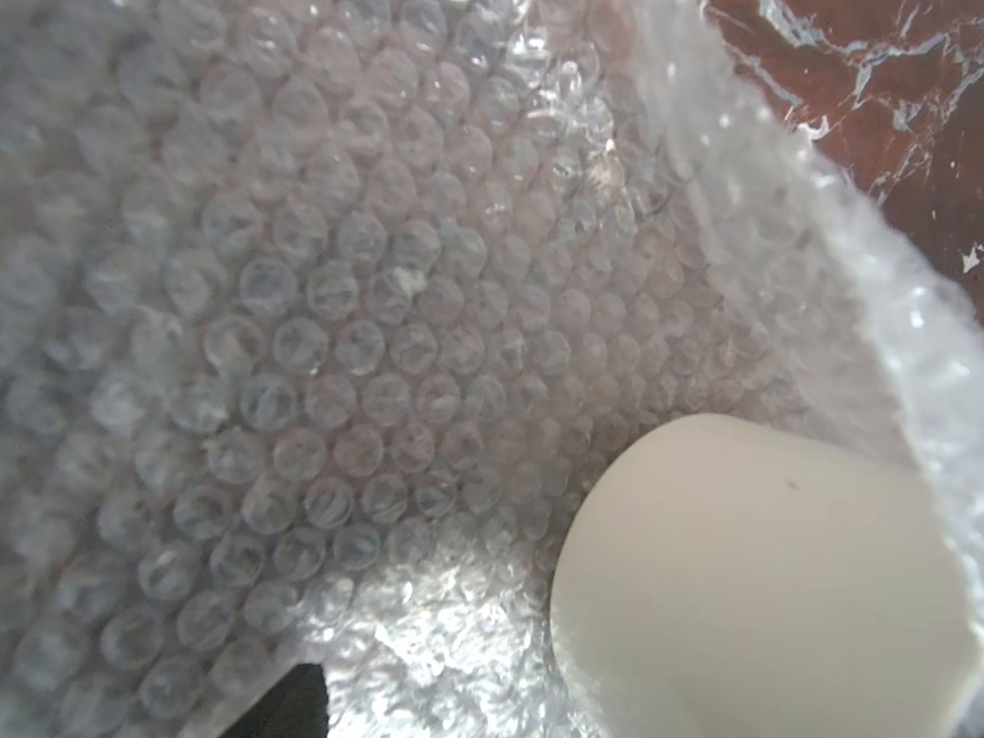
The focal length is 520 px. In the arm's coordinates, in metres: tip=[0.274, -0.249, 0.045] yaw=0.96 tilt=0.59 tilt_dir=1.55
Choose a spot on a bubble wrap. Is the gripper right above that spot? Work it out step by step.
Bubble wrap: pixel (294, 229)
Where the gripper would land: (481, 601)
Error right in the image ≈ -0.034 m
Error up in the image ≈ 0.077 m
Image right, in the arm's axes = (cos(yaw), sin(yaw)) = (cos(0.96), sin(0.96)) = (0.574, 0.819)
Image up, in the arm's axes = (-sin(yaw), cos(yaw)) = (-0.819, 0.574)
Move = error right × image right + error up × image up = -0.034 × (0.574, 0.819) + 0.077 × (-0.819, 0.574) = (-0.083, 0.016) m
New position = tip + move = (0.274, -0.249) + (-0.083, 0.016) = (0.191, -0.233) m
Length of the move = √((-0.083)² + 0.016²) = 0.085 m
Lined up (within 0.02 m)? 0.085 ≥ 0.02, so no
